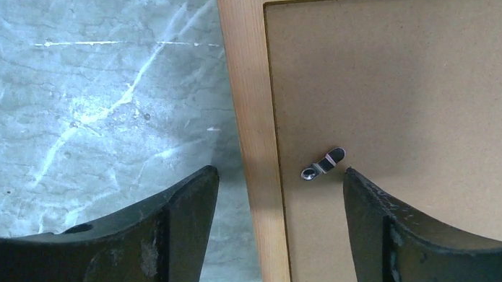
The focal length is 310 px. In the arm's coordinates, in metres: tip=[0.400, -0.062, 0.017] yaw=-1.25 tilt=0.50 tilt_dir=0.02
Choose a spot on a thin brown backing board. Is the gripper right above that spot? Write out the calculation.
Thin brown backing board: at (440, 81)
Going straight down, the gripper lands at: (278, 173)
Offset right in the picture: about 0.072 m
Offset up in the picture: about 0.045 m
Picture right, in the arm's axes = (cos(yaw), sin(yaw)) = (cos(-1.25), sin(-1.25)) = (0.315, -0.949)
Picture up, in the arm's axes = (-sin(yaw), cos(yaw)) = (0.949, 0.315)
Move = offset right * picture right + offset up * picture up = 0.072 * (0.315, -0.949) + 0.045 * (0.949, 0.315) = (0.065, -0.054) m
New position = tip + move = (0.400, -0.062) + (0.065, -0.054) = (0.465, -0.116) m
Length of the move = sqrt(0.065^2 + (-0.054)^2) = 0.085 m
Lined up (within 0.02 m)? 0.085 >= 0.02, so no
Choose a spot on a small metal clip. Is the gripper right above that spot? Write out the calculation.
Small metal clip: at (323, 166)
Going straight down, the gripper lands at: (278, 173)
Offset right in the picture: about 0.021 m
Offset up in the picture: about 0.003 m
Picture right, in the arm's axes = (cos(yaw), sin(yaw)) = (cos(-1.25), sin(-1.25)) = (0.315, -0.949)
Picture up, in the arm's axes = (-sin(yaw), cos(yaw)) = (0.949, 0.315)
Move = offset right * picture right + offset up * picture up = 0.021 * (0.315, -0.949) + 0.003 * (0.949, 0.315) = (0.009, -0.019) m
New position = tip + move = (0.400, -0.062) + (0.009, -0.019) = (0.409, -0.081) m
Length of the move = sqrt(0.009^2 + (-0.019)^2) = 0.021 m
Lined up (within 0.02 m)? 0.021 >= 0.02, so no
